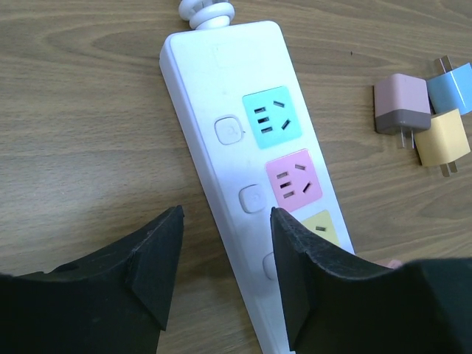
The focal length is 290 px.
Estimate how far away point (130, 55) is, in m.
0.177
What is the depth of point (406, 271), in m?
0.038
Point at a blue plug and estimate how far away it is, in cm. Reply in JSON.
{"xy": [450, 90], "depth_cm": 26.3}
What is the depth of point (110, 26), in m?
0.174
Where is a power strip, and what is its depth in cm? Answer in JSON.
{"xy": [230, 77], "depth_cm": 16.8}
